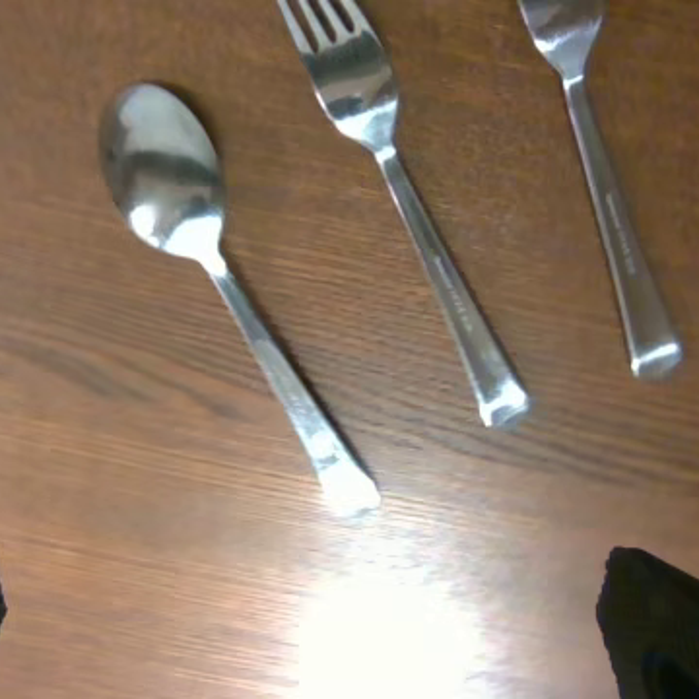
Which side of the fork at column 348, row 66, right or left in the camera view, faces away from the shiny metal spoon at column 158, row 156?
right

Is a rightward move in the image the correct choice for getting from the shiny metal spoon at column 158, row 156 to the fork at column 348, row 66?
yes

